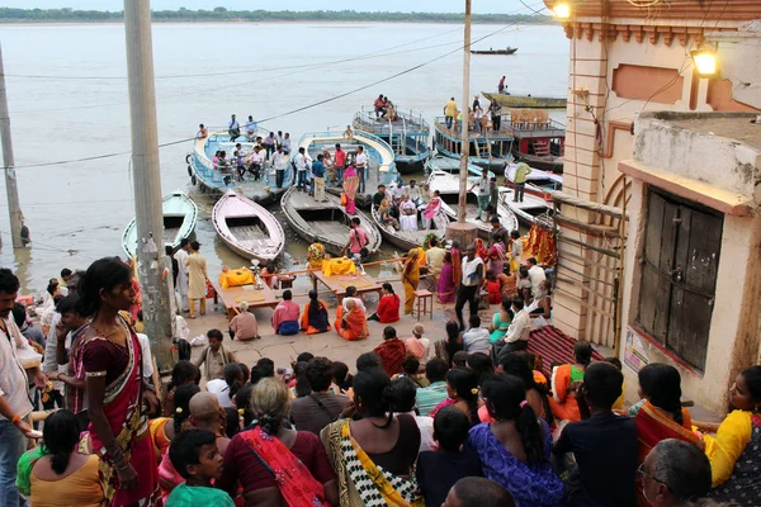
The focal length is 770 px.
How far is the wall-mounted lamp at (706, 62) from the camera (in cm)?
787.1
